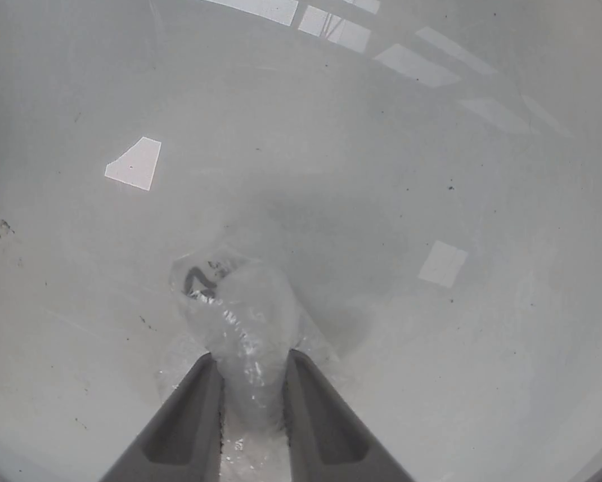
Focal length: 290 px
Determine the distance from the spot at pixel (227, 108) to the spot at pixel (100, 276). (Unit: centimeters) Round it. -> The direct distance between the spot at pixel (227, 108) and the spot at pixel (100, 276) works out to 9 cm.
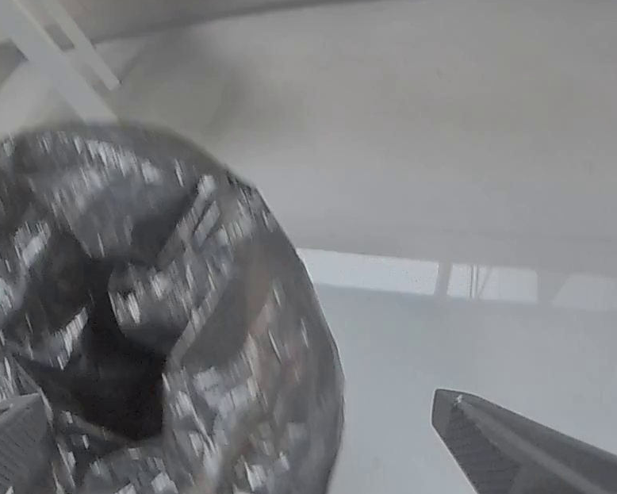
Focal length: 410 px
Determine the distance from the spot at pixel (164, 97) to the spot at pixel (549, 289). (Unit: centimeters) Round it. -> The direct distance between the spot at pixel (164, 97) and the spot at pixel (549, 289) works out to 62 cm.
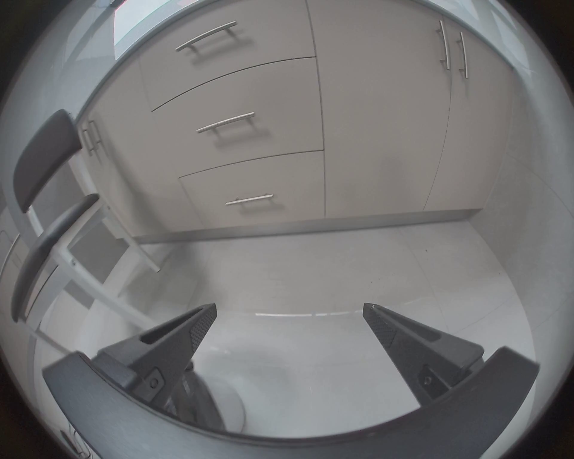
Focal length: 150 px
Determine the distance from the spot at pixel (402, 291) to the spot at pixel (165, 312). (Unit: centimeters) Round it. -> The direct distance between the spot at pixel (402, 291) and the spot at pixel (165, 312) works out to 80 cm.
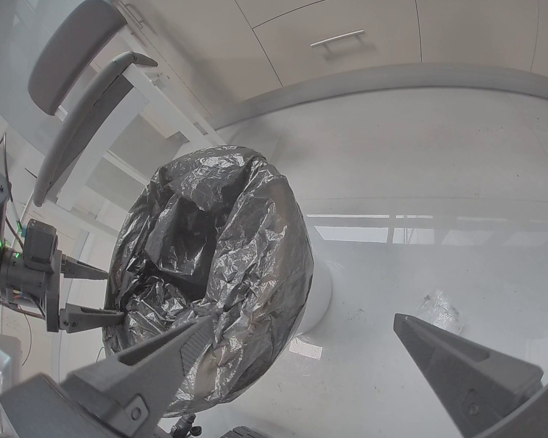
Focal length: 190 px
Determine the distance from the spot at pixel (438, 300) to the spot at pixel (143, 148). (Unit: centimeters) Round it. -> The direct distance between the spot at pixel (438, 300) and the spot at pixel (143, 148) works out to 131 cm.
